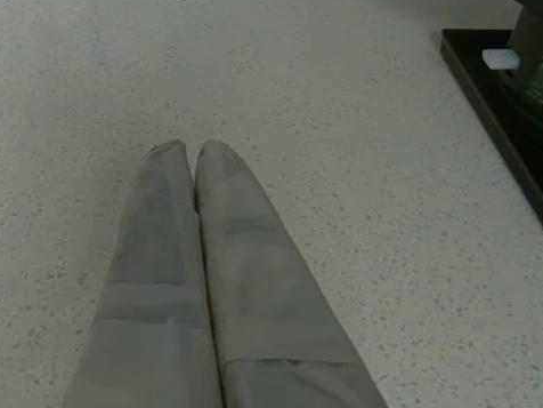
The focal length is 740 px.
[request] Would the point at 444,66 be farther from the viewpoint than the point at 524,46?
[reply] Yes.
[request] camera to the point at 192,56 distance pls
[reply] Around 596 millimeters.
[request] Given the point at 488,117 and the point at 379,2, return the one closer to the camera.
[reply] The point at 488,117.
